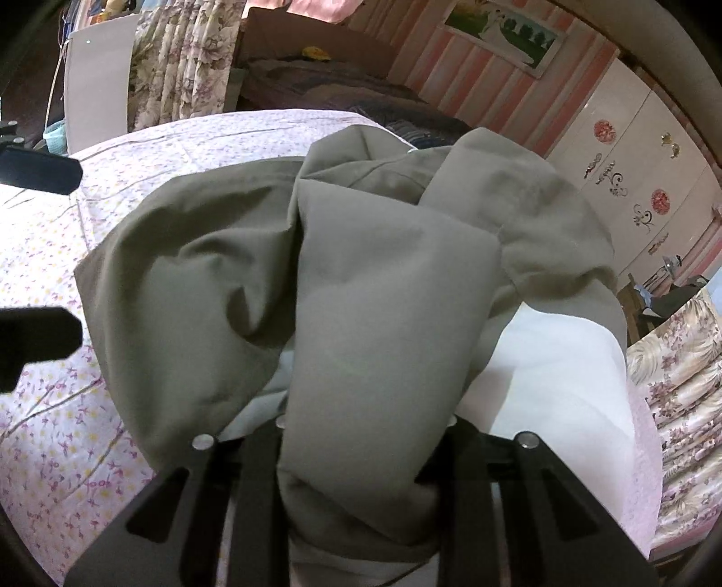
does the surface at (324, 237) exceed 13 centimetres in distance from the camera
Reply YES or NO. NO.
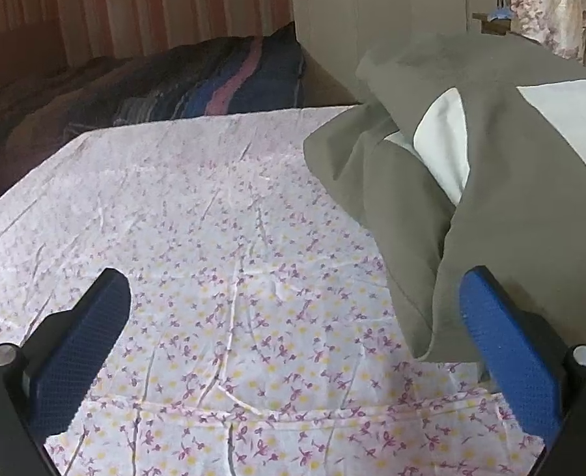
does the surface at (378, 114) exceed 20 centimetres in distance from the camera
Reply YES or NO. YES.
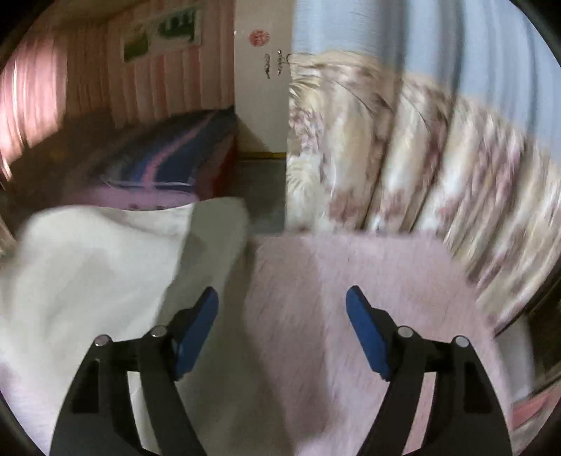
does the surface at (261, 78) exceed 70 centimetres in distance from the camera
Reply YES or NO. YES.
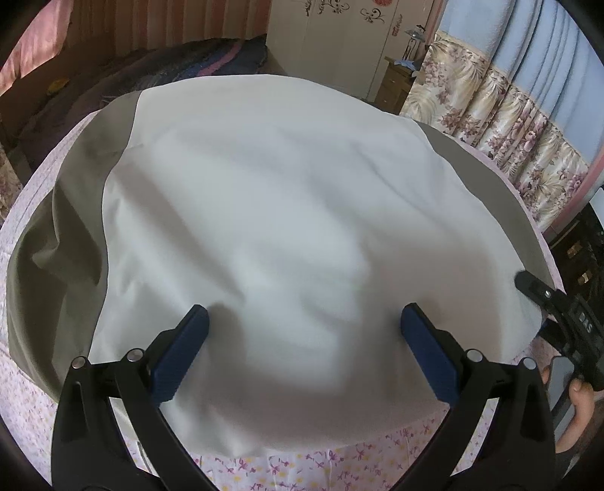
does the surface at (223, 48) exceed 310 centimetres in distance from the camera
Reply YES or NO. NO.
